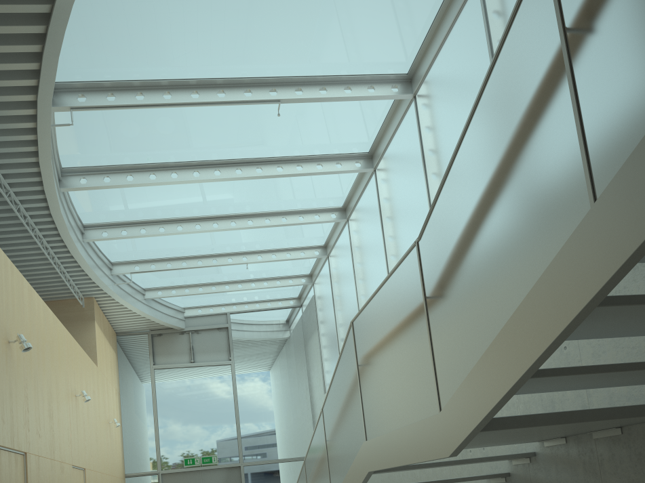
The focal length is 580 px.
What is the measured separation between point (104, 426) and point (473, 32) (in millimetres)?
9091

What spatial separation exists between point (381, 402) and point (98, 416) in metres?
8.08

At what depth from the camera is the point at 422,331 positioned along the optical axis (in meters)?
3.31

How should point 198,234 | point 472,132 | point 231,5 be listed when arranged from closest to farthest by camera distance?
point 472,132, point 231,5, point 198,234

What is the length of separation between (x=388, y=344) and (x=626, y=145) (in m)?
2.28

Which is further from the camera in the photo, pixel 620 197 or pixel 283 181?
pixel 283 181

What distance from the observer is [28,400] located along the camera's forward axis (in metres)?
6.25

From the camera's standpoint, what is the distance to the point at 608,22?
6.55ft

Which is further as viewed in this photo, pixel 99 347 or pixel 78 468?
pixel 99 347

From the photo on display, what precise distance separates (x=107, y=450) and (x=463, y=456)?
779 centimetres

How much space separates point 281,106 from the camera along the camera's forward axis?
7.94 metres

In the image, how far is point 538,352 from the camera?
216 cm

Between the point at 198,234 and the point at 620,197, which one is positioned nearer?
the point at 620,197

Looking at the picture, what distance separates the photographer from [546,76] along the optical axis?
7.53 feet

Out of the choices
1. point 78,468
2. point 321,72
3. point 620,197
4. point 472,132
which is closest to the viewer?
point 620,197

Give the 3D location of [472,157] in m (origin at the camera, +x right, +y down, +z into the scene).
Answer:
(0.68, -0.36, 2.82)

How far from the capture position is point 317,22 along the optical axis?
6.78 meters

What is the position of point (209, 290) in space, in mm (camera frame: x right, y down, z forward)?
(-2570, 1091, 13407)

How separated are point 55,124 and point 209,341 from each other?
872 centimetres

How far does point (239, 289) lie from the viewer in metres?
13.5

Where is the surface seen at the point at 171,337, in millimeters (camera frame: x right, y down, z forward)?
(-3828, 2344, 14525)

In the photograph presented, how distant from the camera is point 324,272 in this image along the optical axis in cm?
1281

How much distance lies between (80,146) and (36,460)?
3967 mm
